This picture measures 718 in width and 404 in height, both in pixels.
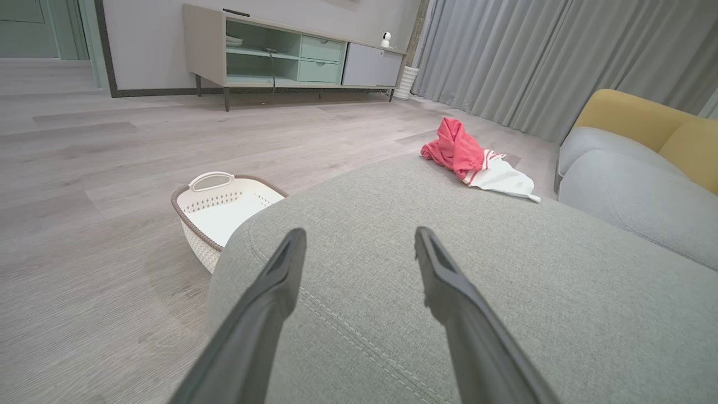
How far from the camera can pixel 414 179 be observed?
43.3 cm

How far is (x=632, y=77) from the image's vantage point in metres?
2.631

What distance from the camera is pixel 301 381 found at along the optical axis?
0.234 metres

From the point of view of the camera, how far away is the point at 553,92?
304.5cm

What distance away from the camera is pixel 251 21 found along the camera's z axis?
1464 millimetres

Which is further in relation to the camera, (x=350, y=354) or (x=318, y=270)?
(x=318, y=270)

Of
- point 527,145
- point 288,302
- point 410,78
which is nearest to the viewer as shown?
point 288,302

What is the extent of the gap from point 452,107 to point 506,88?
2.205 ft

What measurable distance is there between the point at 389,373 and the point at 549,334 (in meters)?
0.140

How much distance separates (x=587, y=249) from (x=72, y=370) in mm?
790

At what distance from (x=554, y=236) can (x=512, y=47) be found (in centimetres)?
372.5

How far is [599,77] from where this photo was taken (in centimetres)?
277.4

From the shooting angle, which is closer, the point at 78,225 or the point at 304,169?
the point at 78,225

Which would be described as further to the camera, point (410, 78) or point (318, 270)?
point (410, 78)

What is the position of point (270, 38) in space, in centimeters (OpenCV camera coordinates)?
(-59.3, -116.4, 178.3)

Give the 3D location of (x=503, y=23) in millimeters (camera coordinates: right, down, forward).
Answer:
(1660, -2210, 3083)

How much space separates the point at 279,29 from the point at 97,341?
1.827 metres

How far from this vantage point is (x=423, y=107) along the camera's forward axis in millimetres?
3261

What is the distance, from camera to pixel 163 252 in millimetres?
667

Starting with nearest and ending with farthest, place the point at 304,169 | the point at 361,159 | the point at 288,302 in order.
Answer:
the point at 288,302 < the point at 304,169 < the point at 361,159

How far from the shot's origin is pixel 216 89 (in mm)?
1891

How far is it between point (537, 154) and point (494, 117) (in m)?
1.216

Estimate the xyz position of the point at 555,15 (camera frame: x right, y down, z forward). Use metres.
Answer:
(2.085, -2.133, 2.803)
